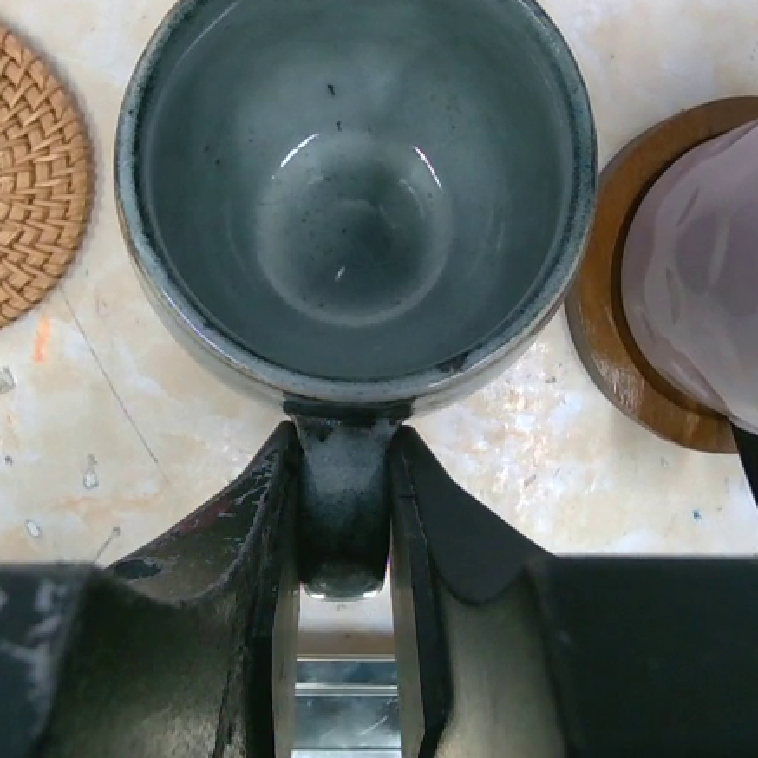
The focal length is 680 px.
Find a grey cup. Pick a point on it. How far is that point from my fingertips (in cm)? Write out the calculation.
Where the fingertips would meet: pixel (352, 439), depth ≈ 14.9 cm
Grey cup: pixel (356, 150), depth ≈ 14.2 cm
Forward = object depth − fingertip depth = 14.2 − 14.9 = -0.7 cm
Right of the fingertips ≈ 0.1 cm
Down from the fingertips ≈ -6.1 cm
Straight-line distance = √(forward² + right² + down²) = √((-0.7)² + 0.1² + (-6.1)²) = 6.1 cm
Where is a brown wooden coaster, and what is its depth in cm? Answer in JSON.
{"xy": [633, 385], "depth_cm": 20.9}
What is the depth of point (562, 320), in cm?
21.5
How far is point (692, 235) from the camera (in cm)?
16.1
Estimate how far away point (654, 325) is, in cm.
18.3
